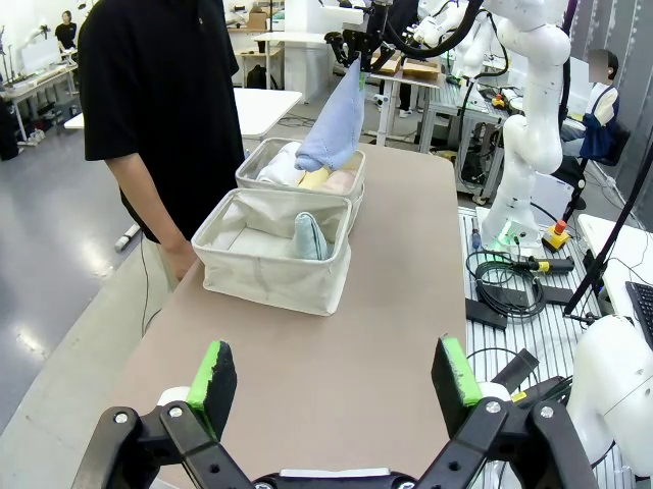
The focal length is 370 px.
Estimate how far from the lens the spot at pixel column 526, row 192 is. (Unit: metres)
1.005 m

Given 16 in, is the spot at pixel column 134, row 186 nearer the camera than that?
Nope

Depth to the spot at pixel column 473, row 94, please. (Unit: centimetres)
235.5 cm

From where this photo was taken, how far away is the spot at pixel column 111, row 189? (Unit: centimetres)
259.4 cm

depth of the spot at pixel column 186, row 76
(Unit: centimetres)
68.7 cm

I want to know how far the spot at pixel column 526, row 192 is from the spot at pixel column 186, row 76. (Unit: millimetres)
982 mm

